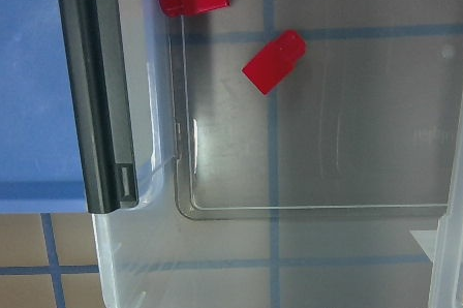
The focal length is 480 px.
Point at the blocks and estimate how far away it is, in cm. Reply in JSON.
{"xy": [275, 60], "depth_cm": 41.2}
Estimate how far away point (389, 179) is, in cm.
48.4
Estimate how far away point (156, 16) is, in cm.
40.8
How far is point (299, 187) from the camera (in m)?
0.488
